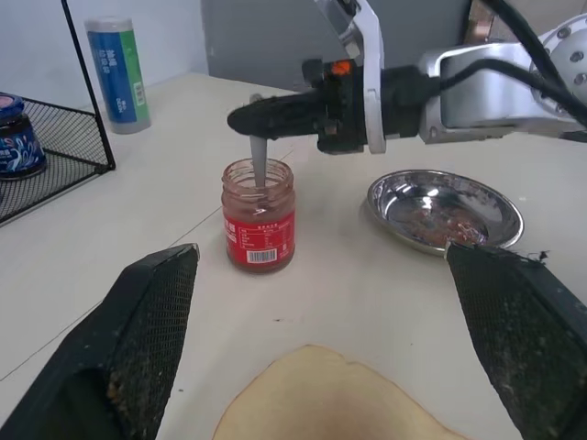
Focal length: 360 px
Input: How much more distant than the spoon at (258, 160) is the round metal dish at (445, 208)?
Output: about 100 millimeters
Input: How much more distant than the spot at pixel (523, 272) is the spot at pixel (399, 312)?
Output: about 196 millimeters
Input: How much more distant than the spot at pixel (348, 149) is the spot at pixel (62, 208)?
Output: about 117 millimeters
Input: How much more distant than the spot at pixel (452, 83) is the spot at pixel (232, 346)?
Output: about 32 millimeters
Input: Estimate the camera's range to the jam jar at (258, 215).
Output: about 267 millimeters
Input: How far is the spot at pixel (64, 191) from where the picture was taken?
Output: about 390 millimeters
